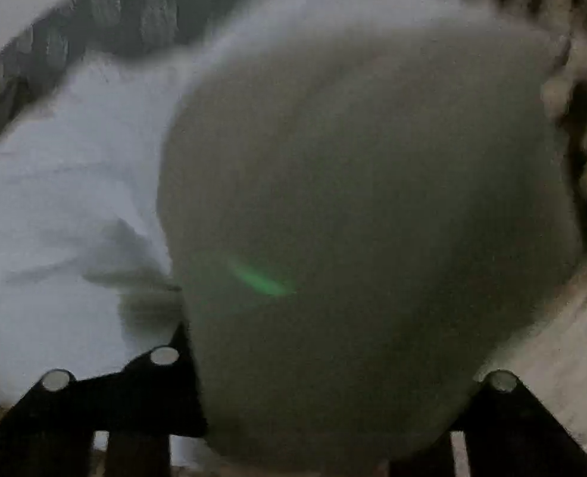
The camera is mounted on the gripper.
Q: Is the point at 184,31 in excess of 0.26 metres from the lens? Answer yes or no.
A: Yes
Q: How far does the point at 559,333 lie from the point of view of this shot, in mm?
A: 158 millimetres
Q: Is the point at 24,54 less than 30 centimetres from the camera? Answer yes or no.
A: No
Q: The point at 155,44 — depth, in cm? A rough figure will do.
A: 54 centimetres
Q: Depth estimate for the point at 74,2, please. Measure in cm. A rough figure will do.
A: 50 centimetres
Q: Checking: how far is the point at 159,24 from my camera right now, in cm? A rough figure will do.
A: 52 centimetres
